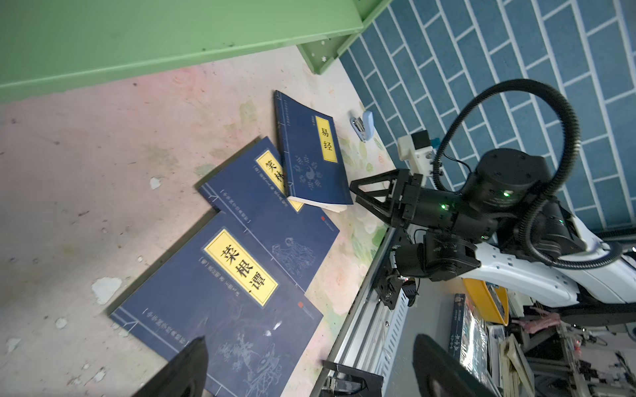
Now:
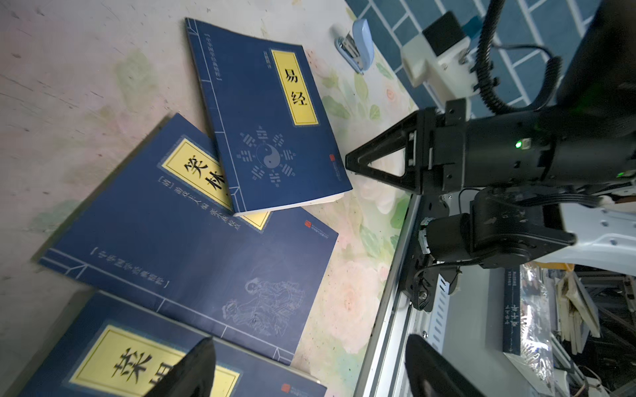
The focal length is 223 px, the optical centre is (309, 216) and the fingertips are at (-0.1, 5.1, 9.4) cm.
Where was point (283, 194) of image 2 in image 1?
[313, 195]
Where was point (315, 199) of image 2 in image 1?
[330, 203]
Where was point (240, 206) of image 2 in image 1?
[292, 192]
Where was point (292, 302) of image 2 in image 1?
[308, 261]
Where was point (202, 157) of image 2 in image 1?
[274, 162]
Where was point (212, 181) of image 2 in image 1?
[277, 176]
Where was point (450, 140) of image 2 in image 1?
[412, 192]
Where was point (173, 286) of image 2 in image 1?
[252, 223]
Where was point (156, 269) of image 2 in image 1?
[246, 211]
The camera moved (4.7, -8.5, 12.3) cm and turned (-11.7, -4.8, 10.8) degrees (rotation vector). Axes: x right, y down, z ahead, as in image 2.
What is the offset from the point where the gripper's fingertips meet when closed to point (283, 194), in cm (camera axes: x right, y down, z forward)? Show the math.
Same point in image 1: (313, 195)
Lens distortion: small
With the camera's turn undone = (313, 195) rotated by (11.7, 4.8, -10.8) degrees = (324, 145)
Shift in y = 145 - 194 = -49 px
Pixels from centre = 145 - 216 = -71 px
Depth = (focal length * move down - pixels from centre * move ahead) / shift = (223 * (-8.5) - (-71) * 12.3) / (-49) = (-1895.5 - (-873.3)) / (-49) = -1022.2 / (-49) = 20.9 cm
Right of the camera ≈ -2.5 cm
Down from the camera ≈ -1.9 cm
Offset = (right, down, depth) - fingertips = (-2.5, -1.9, 20.9) - (-0.1, 5.1, 9.4) = (-2.4, -7.0, 11.5) cm
Between the fingers? no
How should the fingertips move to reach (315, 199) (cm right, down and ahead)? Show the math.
Same point in image 1: (330, 203)
Lens distortion: small
With the camera's turn undone = (330, 203) rotated by (11.7, 4.8, -10.8) degrees = (343, 150)
Shift in y = 150 - 199 = -49 px
Pixels from centre = 150 - 216 = -66 px
Depth = (focal length * move down - pixels from centre * move ahead) / shift = (223 * (-8.5) - (-66) * 12.3) / (-49) = (-1895.5 - (-811.8)) / (-49) = -1083.7 / (-49) = 22.1 cm
Right of the camera = (x - centre x) * depth / focal length = (315 - 309) * 22.1 / 223 = 0.6 cm
Down from the camera = (y - centre y) * depth / focal length = (199 - 216) * 22.1 / 223 = -1.7 cm
Offset = (right, down, depth) - fingertips = (0.6, -1.7, 22.1) - (-0.1, 5.1, 9.4) = (0.7, -6.8, 12.7) cm
Between the fingers? no
